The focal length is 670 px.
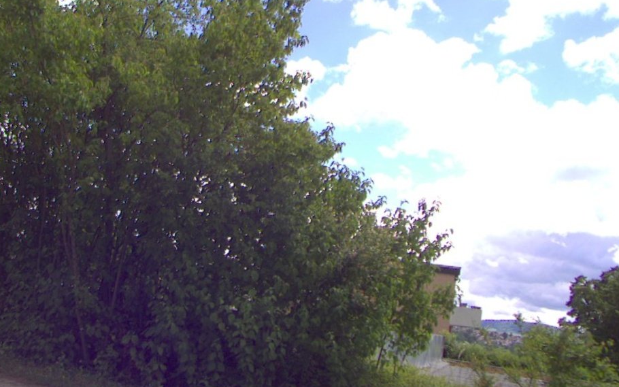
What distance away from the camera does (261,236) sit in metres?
7.81

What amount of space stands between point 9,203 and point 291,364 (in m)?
4.59

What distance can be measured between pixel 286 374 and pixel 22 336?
328 cm

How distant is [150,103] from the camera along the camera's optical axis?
6438 millimetres

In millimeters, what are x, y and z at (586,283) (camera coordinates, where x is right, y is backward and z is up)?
(20468, -54971, -6714)

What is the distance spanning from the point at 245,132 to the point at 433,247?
2.45 m

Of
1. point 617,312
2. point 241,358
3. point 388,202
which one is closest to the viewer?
point 241,358

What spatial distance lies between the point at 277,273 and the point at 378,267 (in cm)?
106

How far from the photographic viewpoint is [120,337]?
754 cm

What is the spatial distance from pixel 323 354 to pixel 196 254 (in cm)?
170

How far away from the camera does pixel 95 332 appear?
290 inches

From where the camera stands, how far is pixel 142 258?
8009 millimetres

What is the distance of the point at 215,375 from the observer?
7095mm

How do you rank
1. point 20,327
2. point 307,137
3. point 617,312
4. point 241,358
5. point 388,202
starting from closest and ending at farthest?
point 241,358 → point 307,137 → point 20,327 → point 388,202 → point 617,312

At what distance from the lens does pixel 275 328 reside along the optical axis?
6.89 m

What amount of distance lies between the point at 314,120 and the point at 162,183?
215 centimetres

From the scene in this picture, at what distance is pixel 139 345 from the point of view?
275 inches

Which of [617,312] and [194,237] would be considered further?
[617,312]

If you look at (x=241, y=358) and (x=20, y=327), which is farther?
(x=20, y=327)

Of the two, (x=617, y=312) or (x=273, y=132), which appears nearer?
(x=273, y=132)

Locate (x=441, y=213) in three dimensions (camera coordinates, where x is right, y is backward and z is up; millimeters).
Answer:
(1452, -7993, -232)

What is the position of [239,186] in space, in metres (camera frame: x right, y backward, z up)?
(-0.84, -8.05, 0.09)

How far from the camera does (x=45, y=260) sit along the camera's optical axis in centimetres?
844
